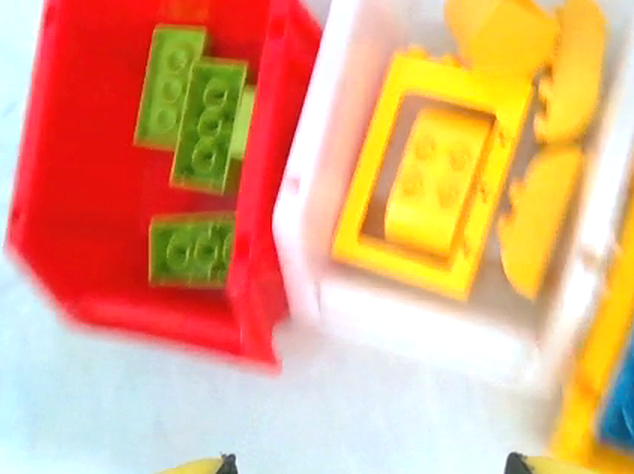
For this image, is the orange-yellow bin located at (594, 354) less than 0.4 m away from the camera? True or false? True.
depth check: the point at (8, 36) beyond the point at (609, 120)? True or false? True.
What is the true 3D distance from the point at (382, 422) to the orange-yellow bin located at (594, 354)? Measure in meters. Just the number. 0.128
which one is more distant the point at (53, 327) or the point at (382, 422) point at (53, 327)
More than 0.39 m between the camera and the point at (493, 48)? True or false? False.
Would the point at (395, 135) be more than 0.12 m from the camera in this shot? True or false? True.
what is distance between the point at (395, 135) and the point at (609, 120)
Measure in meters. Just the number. 0.098
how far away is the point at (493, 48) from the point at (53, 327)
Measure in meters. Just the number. 0.291
